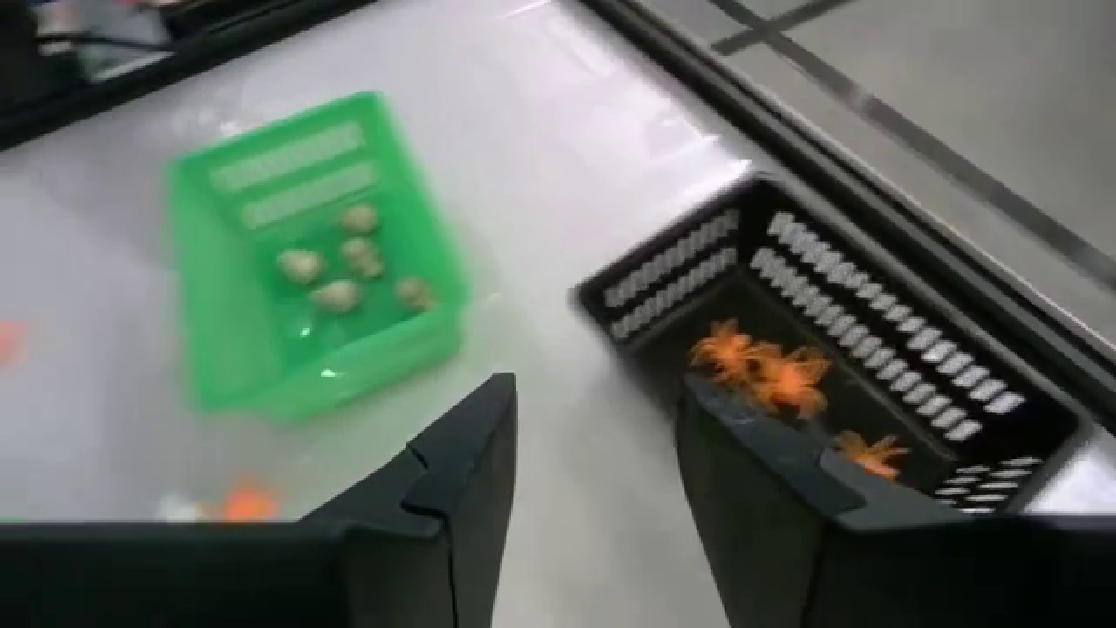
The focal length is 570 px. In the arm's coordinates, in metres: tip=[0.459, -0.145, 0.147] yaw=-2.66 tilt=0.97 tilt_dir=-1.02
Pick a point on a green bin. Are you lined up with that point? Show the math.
Green bin: at (316, 262)
Going straight down, the gripper lands at: (616, 560)
Error right in the image ≈ -0.150 m
Error up in the image ≈ 0.143 m
Image right, in the arm's axes = (cos(yaw), sin(yaw)) = (cos(-2.66), sin(-2.66)) = (-0.886, -0.463)
Image up, in the arm's axes = (-sin(yaw), cos(yaw)) = (0.463, -0.886)
Move = error right × image right + error up × image up = -0.150 × (-0.886, -0.463) + 0.143 × (0.463, -0.886) = (0.199, -0.057) m
New position = tip + move = (0.459, -0.145) + (0.199, -0.057) = (0.658, -0.202) m
Distance to move = √(0.199² + (-0.057)²) = 0.207 m
Lined up (within 0.02 m)? 0.207 ≥ 0.02, so no
